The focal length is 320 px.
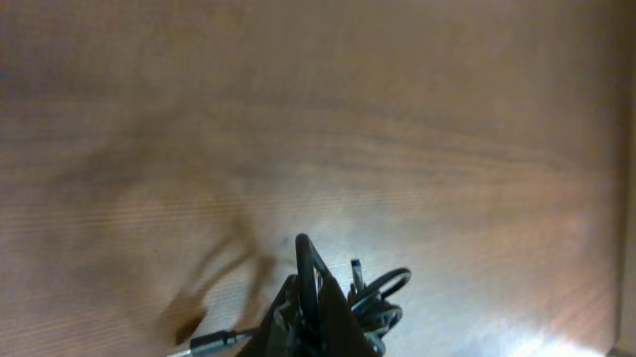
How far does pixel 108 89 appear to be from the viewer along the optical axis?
0.141m

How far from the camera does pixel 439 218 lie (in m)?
0.289

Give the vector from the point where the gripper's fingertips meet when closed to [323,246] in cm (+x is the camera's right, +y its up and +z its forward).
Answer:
(0.4, -1.1, 11.9)

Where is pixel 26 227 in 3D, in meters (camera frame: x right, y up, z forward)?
(-0.117, -0.019, 0.127)

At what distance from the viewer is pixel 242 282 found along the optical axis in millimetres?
182

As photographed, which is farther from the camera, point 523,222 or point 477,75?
point 523,222

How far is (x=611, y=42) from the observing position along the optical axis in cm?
56.6

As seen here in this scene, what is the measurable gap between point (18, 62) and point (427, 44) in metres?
0.261

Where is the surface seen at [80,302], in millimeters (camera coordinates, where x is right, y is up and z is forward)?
(-103, -54, 139)

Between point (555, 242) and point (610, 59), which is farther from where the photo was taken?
point (610, 59)

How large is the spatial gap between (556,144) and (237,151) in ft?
1.511

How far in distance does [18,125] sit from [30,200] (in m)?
0.030

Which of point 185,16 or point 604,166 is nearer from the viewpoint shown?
point 185,16

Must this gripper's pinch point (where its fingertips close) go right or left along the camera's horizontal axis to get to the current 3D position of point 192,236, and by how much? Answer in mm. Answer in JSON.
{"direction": "left", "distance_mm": 64}

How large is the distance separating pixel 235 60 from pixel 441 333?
29.2cm

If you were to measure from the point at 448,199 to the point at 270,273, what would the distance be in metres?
0.184

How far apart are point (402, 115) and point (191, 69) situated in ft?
0.524

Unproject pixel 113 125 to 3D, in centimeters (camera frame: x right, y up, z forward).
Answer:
(-9.1, 2.4, 14.3)

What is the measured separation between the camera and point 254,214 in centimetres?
18.4

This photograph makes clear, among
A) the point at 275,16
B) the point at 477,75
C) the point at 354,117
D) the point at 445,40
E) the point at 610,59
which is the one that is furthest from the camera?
the point at 610,59

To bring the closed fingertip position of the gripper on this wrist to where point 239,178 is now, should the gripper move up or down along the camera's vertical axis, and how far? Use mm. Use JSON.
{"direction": "up", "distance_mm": 34}

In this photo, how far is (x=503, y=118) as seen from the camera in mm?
348

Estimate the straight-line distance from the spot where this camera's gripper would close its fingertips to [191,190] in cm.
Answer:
9.7

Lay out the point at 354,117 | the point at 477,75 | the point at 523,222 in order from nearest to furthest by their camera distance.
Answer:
the point at 354,117 → the point at 477,75 → the point at 523,222

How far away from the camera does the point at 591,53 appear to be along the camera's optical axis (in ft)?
1.667

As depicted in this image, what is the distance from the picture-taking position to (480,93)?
319 millimetres

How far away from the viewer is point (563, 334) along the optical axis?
49.8cm
